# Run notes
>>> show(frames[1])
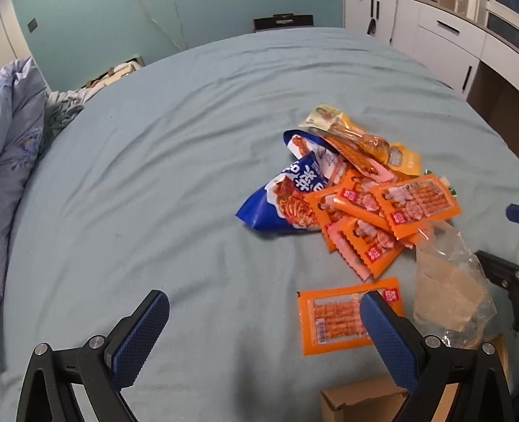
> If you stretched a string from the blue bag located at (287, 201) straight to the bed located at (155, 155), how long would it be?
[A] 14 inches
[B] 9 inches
[B] 9 inches
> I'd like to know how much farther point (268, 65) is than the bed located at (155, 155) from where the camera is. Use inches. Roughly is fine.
5 inches
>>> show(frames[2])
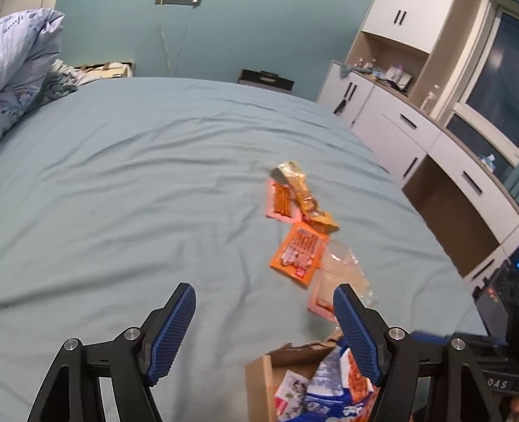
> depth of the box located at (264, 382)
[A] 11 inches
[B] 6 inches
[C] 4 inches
[B] 6 inches
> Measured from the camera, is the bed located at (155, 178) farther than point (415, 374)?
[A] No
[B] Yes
[B] Yes
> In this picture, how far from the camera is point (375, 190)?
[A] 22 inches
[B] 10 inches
[A] 22 inches
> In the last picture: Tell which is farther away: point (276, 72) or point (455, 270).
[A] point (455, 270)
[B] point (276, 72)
[B] point (276, 72)
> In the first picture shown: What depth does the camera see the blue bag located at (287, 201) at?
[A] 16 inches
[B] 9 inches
[B] 9 inches
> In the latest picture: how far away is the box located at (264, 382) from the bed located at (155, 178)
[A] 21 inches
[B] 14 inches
[B] 14 inches
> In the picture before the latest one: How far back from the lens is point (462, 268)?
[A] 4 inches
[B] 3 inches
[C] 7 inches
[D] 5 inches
[A] 4 inches
